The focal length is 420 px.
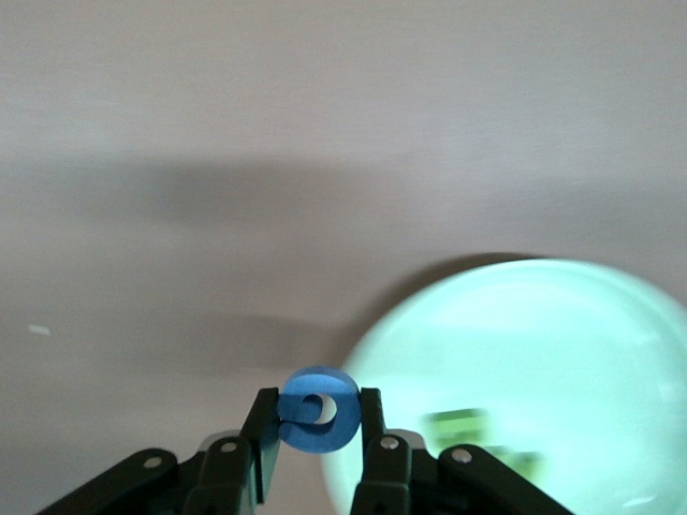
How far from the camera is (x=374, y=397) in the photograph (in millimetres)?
148

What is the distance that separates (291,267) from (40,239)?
13.5 centimetres

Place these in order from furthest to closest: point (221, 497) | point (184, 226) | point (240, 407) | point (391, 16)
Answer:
point (240, 407) > point (184, 226) > point (391, 16) > point (221, 497)

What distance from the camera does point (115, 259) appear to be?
22.1cm

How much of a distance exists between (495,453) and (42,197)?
284mm

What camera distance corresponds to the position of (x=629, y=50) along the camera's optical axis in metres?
0.20

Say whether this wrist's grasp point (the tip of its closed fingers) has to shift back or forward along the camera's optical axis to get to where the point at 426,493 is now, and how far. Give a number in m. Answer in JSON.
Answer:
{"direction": "back", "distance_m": 0.059}

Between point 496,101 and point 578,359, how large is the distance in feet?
0.47

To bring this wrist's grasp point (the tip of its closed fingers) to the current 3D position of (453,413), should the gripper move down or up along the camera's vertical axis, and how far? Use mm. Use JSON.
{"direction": "down", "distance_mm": 27}

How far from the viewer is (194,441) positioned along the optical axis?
0.24 meters

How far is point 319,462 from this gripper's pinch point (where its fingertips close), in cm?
10.0

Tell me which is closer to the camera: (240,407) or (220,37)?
(220,37)

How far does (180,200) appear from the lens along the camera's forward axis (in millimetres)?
214

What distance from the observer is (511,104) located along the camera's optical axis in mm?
202

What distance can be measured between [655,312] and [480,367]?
88mm

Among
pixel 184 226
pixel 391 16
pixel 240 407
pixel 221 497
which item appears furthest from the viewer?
pixel 240 407

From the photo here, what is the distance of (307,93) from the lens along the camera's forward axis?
0.665 feet

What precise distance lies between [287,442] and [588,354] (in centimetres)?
16.9

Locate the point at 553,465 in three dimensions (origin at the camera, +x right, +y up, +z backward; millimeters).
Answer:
(120, -119, -238)

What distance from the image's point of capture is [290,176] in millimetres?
211

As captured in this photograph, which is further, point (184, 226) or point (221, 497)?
point (184, 226)

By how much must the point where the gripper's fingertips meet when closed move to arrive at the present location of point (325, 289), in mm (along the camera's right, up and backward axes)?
(0, 44, -59)

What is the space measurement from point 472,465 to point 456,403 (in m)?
0.13

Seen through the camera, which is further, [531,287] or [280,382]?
[280,382]

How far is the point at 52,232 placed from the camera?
0.22 meters

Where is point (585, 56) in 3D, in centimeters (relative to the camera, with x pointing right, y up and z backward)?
(11.5, 9.7, -19.7)

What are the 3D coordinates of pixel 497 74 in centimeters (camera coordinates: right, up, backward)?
(7.3, 8.9, -20.0)
